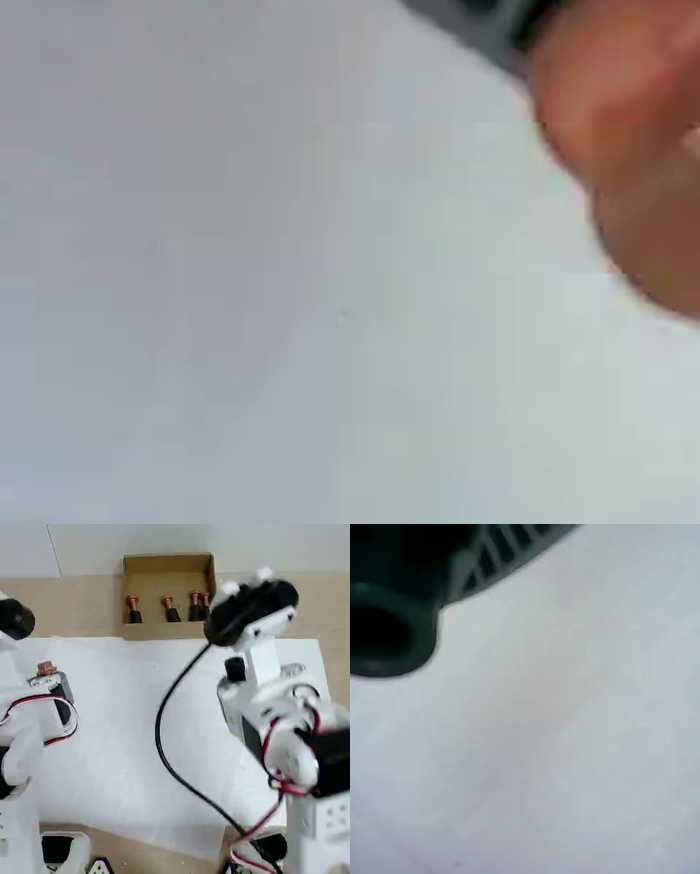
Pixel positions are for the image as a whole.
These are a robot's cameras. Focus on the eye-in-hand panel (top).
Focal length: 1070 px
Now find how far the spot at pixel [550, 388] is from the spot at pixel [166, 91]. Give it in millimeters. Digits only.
143
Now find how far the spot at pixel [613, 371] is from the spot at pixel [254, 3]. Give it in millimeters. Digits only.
156
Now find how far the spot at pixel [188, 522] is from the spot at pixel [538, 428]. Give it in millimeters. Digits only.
102
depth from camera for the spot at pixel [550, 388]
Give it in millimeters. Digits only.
313
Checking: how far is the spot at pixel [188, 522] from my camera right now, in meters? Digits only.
0.293
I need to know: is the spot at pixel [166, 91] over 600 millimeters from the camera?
No.
